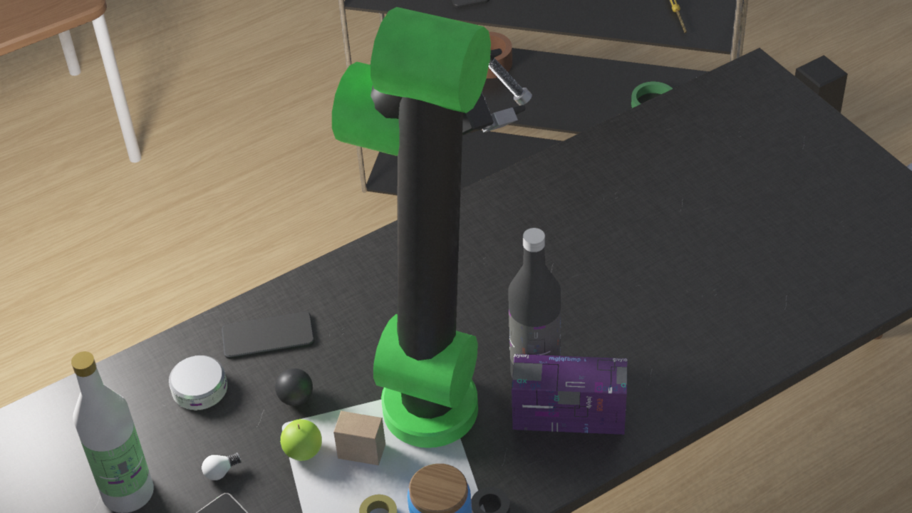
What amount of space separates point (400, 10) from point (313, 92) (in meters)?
1.915

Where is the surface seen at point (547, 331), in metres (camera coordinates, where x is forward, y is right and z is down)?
(2.286, 0.133, 0.109)

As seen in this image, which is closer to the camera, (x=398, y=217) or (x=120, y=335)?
(x=398, y=217)

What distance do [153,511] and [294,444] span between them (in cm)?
22.3

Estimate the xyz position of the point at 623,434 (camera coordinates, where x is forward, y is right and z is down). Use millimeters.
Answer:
(2319, 246, 262)

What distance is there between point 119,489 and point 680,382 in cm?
84.2

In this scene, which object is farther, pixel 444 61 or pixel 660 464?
pixel 660 464

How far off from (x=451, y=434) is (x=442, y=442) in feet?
0.057

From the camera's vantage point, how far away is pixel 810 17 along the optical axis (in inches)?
156.45

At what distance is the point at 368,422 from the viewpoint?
2.272 meters

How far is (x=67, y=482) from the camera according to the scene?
2305mm

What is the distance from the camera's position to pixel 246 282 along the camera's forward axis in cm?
344.1

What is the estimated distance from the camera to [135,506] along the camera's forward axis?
89.01 inches

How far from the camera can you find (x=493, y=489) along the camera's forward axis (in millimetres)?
2240

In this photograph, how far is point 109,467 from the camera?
218.2 centimetres

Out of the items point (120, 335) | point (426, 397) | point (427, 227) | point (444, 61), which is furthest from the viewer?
point (120, 335)

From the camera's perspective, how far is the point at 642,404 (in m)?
2.356

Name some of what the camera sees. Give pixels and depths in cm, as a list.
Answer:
- box [360,437]: 225.9 cm
- bottle [110,440]: 214.2 cm
